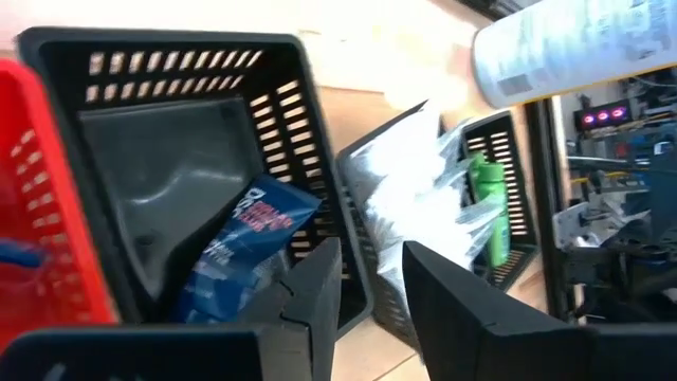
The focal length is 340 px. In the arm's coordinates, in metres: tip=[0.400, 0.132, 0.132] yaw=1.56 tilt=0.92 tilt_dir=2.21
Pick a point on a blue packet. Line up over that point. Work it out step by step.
Blue packet: pixel (245, 246)
Going straight down, the gripper lands at: (229, 250)
Gap right in the image ~ 0.008 m
Gap up in the image ~ 0.003 m
Image right, in the arm's axes = (cos(yaw), sin(yaw)) = (cos(1.56), sin(1.56)) = (0.011, 1.000)
Image up, in the arm's axes = (-sin(yaw), cos(yaw)) = (-1.000, 0.011)
Move = gap right * image right + gap up * image up = 0.008 * (0.011, 1.000) + 0.003 * (-1.000, 0.011) = (-0.003, 0.008) m
New position = tip + move = (0.400, 0.132) + (-0.003, 0.008) = (0.397, 0.140) m
Length of the move = sqrt((-0.003)**2 + 0.008**2) = 0.009 m
Lined up already (within 0.02 m)? 0.009 < 0.02, so yes
